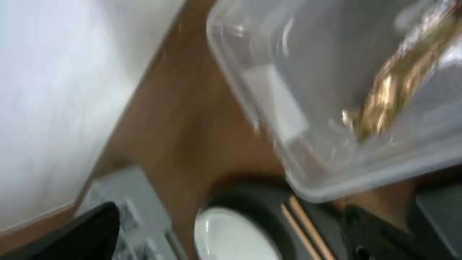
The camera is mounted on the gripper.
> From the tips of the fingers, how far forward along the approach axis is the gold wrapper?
11.5 cm more.
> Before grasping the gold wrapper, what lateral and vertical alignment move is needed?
Move 13.7 cm right and 3.3 cm up to align with the gold wrapper.
